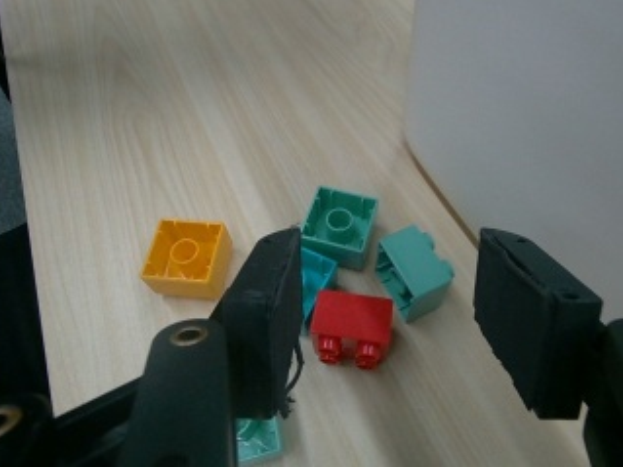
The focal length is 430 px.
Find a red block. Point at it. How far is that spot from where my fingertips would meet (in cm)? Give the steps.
Where the fingertips would meet: at (385, 264), depth ≈ 11.2 cm
Red block: at (352, 325), depth ≈ 16.7 cm
Ahead = object depth - fingertip depth = 16.7 - 11.2 = 5.5 cm
Right of the fingertips ≈ -0.9 cm
Down from the fingertips ≈ 2.8 cm
Straight-line distance = √(ahead² + right² + down²) = √(5.5² + (-0.9)² + 2.8²) = 6.2 cm
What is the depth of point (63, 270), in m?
0.21
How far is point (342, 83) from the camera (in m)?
0.29
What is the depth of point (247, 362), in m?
0.07
